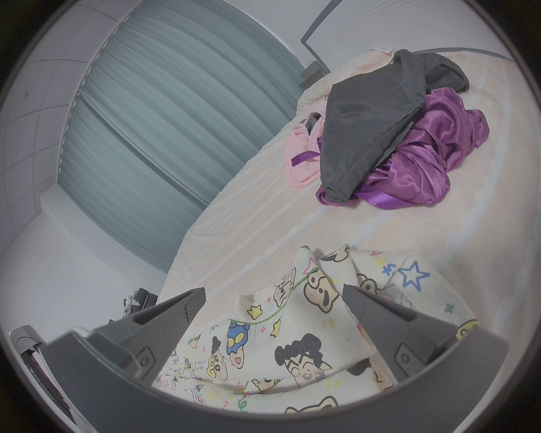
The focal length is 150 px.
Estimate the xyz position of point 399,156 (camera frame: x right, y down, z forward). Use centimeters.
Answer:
(13.4, -6.2, 11.3)

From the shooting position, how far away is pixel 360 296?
68 millimetres

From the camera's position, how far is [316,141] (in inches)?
10.91

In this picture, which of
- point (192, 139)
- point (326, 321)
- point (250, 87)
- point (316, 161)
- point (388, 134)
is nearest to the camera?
point (326, 321)

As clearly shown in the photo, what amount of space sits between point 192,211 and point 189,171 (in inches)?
17.55

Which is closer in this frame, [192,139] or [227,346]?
[227,346]

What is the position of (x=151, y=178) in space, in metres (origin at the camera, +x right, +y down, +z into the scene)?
(-1.282, -0.409, 1.283)

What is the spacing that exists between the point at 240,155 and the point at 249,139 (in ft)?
0.570

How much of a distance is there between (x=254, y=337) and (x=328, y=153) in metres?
0.256

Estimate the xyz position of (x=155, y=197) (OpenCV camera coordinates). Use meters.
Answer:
(-1.295, -0.220, 1.377)

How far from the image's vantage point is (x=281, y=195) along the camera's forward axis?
0.339 meters

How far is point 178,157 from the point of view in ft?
4.132

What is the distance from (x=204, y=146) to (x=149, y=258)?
183.4 cm

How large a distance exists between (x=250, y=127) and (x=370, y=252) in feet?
4.755

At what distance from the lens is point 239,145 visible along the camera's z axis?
4.293 ft

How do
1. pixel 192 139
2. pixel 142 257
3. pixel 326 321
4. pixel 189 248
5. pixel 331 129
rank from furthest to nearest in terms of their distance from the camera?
pixel 142 257, pixel 192 139, pixel 189 248, pixel 331 129, pixel 326 321

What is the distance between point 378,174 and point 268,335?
223 mm

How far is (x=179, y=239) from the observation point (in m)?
1.684

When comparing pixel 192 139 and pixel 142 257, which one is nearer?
pixel 192 139

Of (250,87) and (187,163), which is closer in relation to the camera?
(250,87)

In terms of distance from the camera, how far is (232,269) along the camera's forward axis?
29.1cm

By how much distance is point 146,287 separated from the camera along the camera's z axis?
166.6 centimetres

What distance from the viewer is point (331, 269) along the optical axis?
13.2 cm
